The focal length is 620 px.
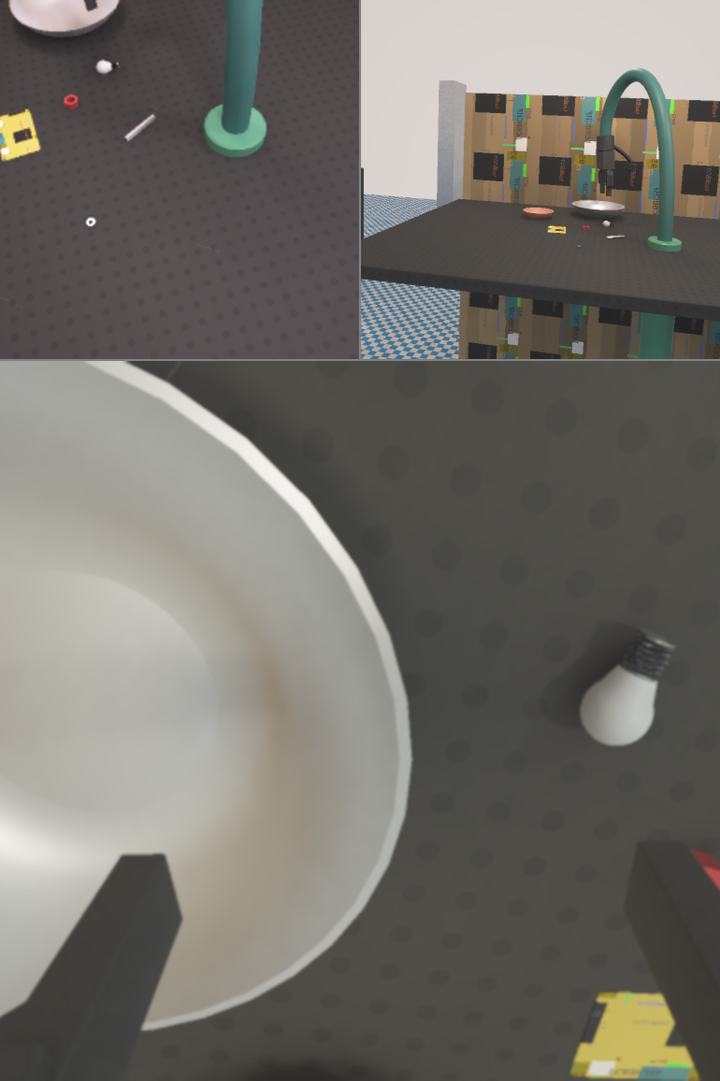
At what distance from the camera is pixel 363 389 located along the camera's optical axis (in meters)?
0.16

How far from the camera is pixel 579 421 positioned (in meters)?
0.16

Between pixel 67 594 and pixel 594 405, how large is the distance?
0.15 m

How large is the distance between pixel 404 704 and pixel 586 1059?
0.22m

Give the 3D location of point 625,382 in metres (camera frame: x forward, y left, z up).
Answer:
(0.158, -0.069, 0.088)

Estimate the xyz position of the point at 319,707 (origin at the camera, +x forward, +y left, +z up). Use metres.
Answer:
(0.179, 0.011, 0.004)

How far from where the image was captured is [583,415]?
0.16 meters

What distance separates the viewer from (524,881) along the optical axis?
9.04 inches

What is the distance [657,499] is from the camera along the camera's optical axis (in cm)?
17.1

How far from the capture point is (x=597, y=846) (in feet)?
0.73

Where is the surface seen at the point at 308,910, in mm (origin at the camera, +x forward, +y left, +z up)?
(190, 16, -58)

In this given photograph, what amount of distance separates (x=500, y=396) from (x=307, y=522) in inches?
2.77

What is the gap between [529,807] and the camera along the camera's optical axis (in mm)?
215

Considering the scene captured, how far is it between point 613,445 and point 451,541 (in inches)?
1.96

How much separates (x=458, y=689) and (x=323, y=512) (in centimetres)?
6.8

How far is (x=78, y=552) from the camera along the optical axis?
0.17m

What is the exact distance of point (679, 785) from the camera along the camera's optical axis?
212mm
